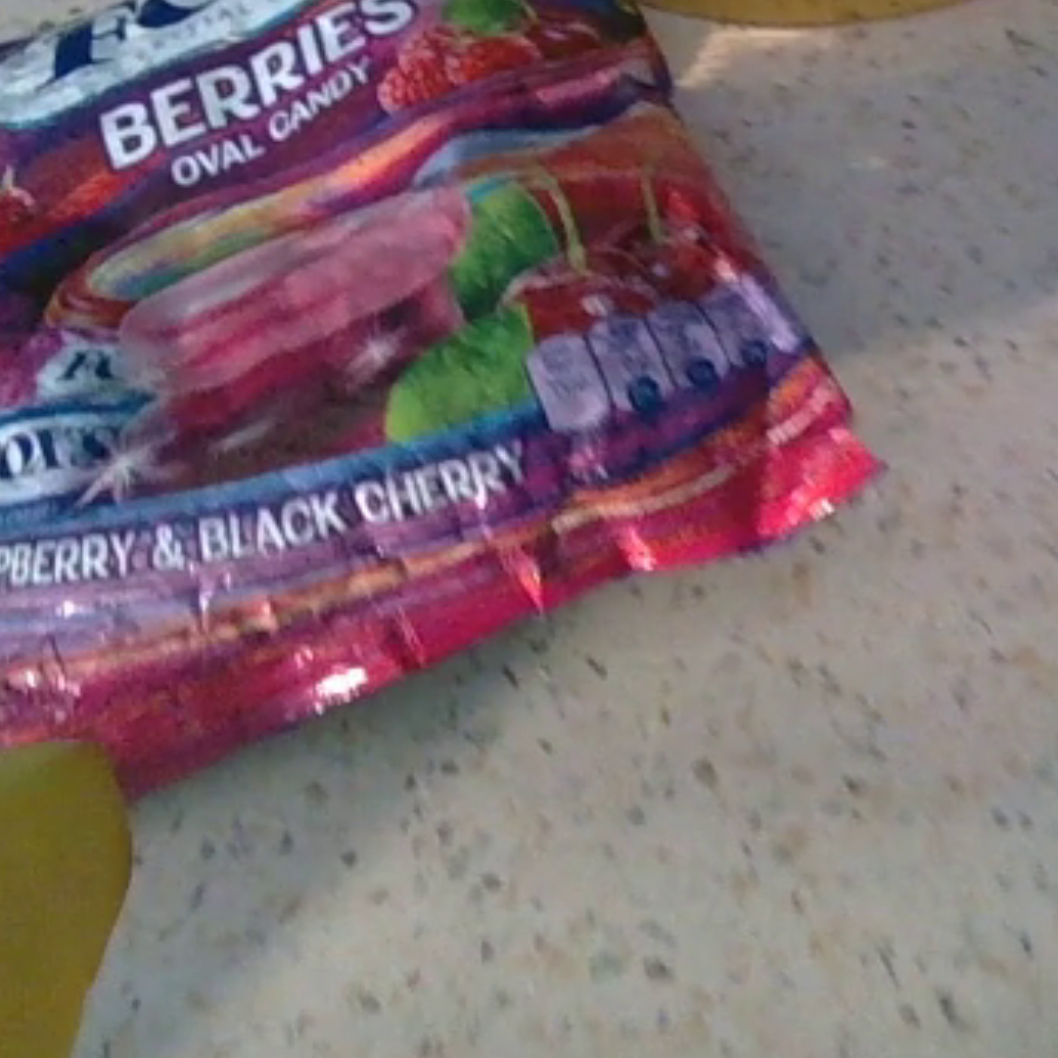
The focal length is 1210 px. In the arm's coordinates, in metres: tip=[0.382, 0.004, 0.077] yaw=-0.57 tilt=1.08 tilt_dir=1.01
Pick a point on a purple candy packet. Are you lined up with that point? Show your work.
Purple candy packet: at (326, 366)
Spot straight below the gripper: (725, 955)
Error right in the picture ≈ -0.048 m
Error up in the picture ≈ 0.061 m
Picture right, in the arm's axes = (cos(yaw), sin(yaw)) = (cos(-0.57), sin(-0.57)) = (0.842, -0.540)
Picture up, in the arm's axes = (-sin(yaw), cos(yaw)) = (0.540, 0.842)
Move = error right * picture right + error up * picture up = -0.048 * (0.842, -0.540) + 0.061 * (0.540, 0.842) = (-0.007, 0.077) m
New position = tip + move = (0.382, 0.004) + (-0.007, 0.077) = (0.375, 0.081) m
Length of the move = sqrt((-0.007)^2 + 0.077^2) = 0.077 m
Lined up (within 0.02 m)? 0.077 >= 0.02, so no
